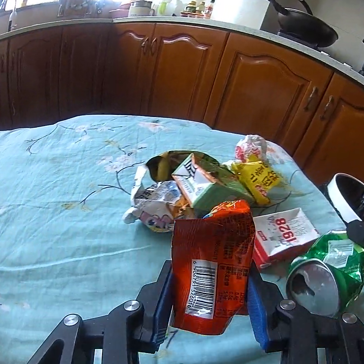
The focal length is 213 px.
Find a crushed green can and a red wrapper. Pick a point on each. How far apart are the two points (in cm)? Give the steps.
Crushed green can: at (331, 274), depth ≈ 13.1 cm
Red wrapper: at (213, 265), depth ≈ 9.9 cm
Difference in the image plane ≈ 8.9 cm
Depth difference = 13.1 - 9.9 = 3.2 cm
Total distance = √(difference in the image plane² + depth difference²) = √(8.9² + 3.2²) = 9.5 cm
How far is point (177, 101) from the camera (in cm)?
98.6
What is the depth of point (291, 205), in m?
0.308
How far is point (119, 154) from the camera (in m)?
0.292
